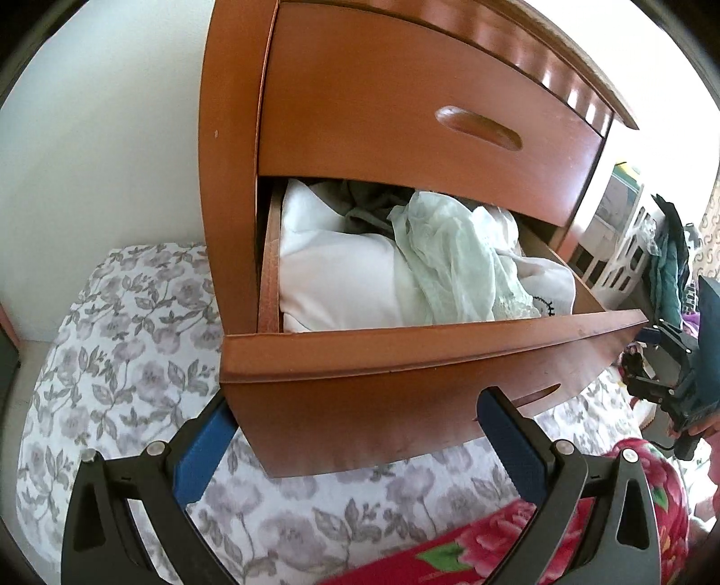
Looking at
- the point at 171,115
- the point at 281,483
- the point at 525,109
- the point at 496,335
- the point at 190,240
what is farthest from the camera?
the point at 190,240

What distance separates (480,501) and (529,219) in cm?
40.3

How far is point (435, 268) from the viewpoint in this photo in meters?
0.202

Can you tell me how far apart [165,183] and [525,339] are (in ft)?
2.222

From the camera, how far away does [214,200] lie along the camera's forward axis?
18.5cm

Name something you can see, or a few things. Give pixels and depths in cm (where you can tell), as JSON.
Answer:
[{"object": "pale green sheer garment", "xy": [450, 261]}, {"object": "grey floral sheet", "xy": [113, 360]}, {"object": "folded white cloth", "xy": [342, 279], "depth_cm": 18.6}]

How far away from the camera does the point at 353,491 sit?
0.270m

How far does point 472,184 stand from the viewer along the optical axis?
22.8 centimetres

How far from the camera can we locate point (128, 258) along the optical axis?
472mm

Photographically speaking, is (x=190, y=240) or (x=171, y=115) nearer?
(x=171, y=115)

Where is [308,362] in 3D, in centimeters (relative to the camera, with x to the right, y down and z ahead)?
(-1.7, 1.9, 9.3)

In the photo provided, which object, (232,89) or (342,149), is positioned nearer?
(232,89)

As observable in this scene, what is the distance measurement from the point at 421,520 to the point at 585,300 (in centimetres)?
32.9

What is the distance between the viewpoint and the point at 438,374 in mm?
107

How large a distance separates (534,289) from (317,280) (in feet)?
0.651

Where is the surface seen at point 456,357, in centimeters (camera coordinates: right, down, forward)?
(4.0, 2.0, 10.6)

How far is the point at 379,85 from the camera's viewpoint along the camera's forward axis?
153mm

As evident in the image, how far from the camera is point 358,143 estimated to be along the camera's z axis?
0.611 feet
